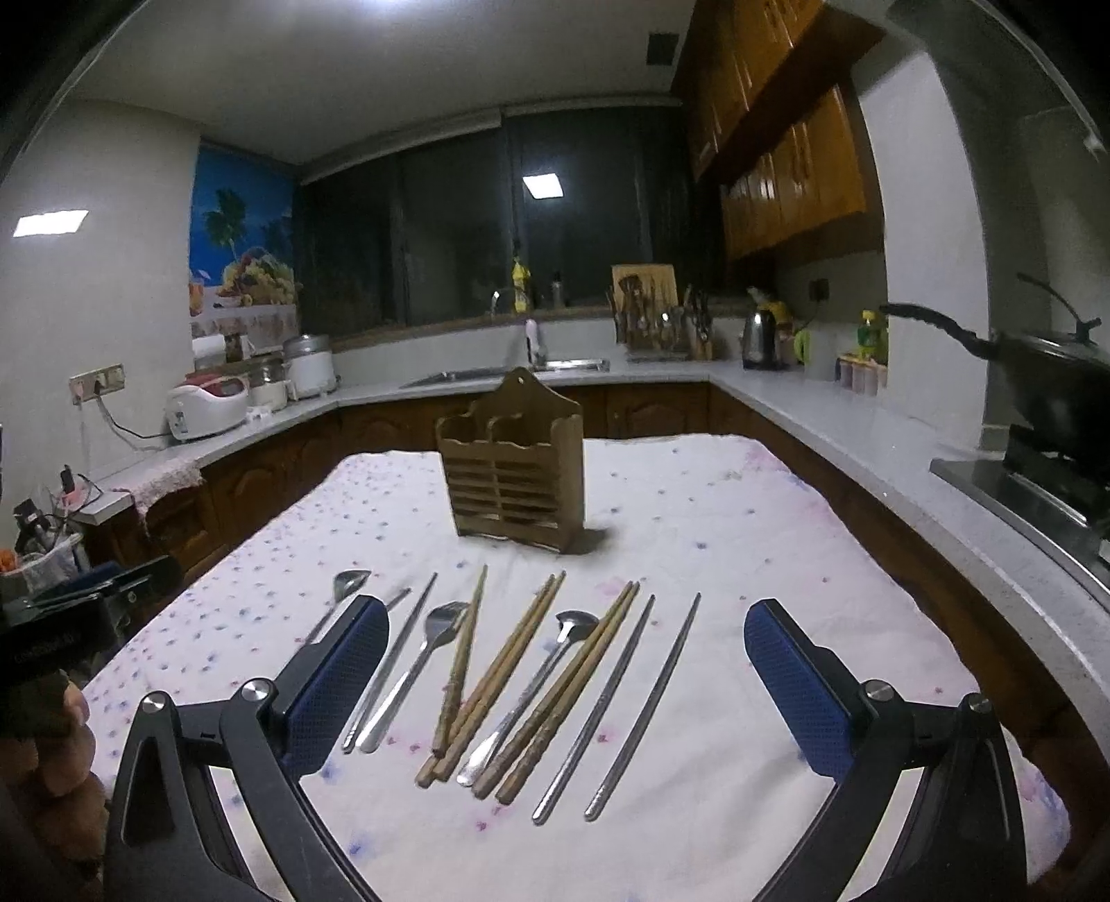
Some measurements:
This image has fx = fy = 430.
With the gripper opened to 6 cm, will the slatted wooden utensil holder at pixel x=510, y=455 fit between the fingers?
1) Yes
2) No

2) No

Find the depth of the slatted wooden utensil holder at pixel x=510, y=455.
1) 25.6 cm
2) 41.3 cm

2) 41.3 cm

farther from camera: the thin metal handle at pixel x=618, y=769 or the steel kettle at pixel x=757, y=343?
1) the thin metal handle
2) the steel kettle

2) the steel kettle

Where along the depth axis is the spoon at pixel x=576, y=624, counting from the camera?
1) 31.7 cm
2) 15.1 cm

1) 31.7 cm

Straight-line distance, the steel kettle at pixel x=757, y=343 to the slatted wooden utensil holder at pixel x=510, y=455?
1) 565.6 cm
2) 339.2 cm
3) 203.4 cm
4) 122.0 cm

4) 122.0 cm

